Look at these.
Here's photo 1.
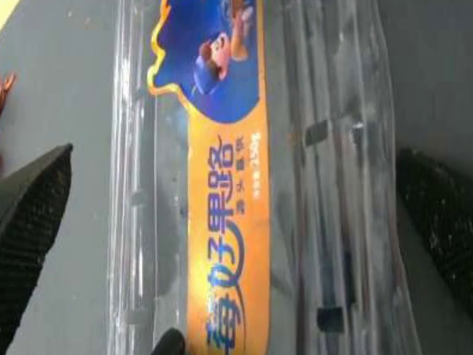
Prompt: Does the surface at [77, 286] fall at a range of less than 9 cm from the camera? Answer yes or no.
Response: no

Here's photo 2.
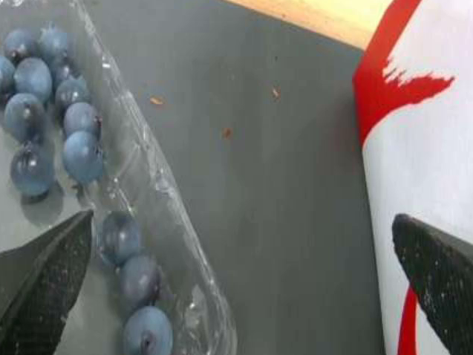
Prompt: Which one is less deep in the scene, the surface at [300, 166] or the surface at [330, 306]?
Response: The surface at [330, 306] is in front.

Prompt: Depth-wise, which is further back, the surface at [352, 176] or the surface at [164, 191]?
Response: I think the surface at [352, 176].

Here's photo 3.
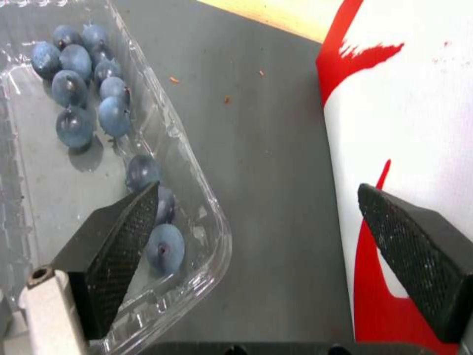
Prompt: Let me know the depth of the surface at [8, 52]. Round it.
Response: Looks like 18 cm.

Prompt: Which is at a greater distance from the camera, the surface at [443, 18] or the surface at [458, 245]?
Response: Farther: the surface at [443, 18]

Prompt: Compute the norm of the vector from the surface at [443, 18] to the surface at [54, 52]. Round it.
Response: Somewhere around 23 cm.

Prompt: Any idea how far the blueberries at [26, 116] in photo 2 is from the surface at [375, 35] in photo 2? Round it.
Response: That's roughly 23 cm.

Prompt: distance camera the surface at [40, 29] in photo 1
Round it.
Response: The depth is 30 cm.

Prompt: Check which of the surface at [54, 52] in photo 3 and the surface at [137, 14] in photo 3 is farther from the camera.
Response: The surface at [137, 14] in photo 3, it's more distant.

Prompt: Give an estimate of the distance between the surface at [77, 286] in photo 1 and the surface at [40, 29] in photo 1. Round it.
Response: Close to 18 cm.

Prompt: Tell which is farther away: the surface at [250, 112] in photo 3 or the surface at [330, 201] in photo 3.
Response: The surface at [250, 112] in photo 3.

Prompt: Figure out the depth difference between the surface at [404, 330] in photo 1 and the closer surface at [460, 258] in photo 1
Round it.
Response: That's about 2 cm.

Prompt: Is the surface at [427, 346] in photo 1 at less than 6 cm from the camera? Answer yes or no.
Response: no

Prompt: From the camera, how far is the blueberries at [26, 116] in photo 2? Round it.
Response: It's about 17 cm away.

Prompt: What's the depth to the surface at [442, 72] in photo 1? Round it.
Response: It's 12 cm away.

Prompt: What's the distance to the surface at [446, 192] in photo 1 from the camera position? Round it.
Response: 10 cm, roughly.

